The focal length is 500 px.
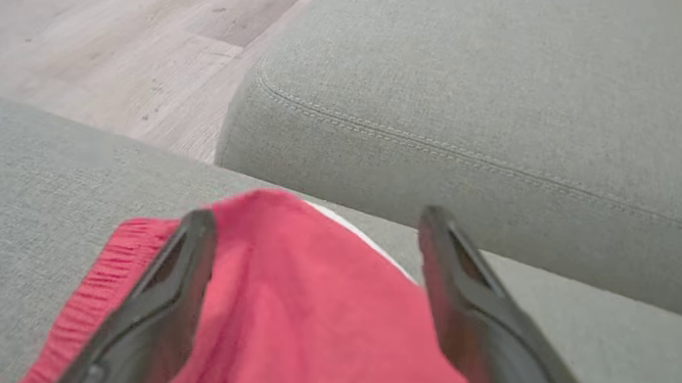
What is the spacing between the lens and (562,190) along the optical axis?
1.257ft

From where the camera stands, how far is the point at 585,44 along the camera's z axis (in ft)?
1.59

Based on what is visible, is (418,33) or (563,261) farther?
(418,33)

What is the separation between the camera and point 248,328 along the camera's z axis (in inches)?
7.06

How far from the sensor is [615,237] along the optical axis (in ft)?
1.24

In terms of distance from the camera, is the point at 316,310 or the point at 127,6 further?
the point at 127,6

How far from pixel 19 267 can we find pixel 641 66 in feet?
1.67

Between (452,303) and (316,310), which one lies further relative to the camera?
(316,310)

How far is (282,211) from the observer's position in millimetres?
205

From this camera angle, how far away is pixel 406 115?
410 mm

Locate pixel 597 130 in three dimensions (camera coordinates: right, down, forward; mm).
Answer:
(199, -48, 403)

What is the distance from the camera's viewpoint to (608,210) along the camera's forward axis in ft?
1.24

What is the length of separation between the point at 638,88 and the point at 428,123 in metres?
0.19

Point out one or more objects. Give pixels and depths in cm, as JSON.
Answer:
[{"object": "grey sofa seat", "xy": [554, 51], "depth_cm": 46.8}]

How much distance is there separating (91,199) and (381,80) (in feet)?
0.84

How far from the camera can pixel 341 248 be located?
19.6 centimetres

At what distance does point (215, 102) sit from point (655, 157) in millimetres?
770

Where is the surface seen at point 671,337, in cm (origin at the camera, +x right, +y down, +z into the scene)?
(16.2, 7.2, 25.5)
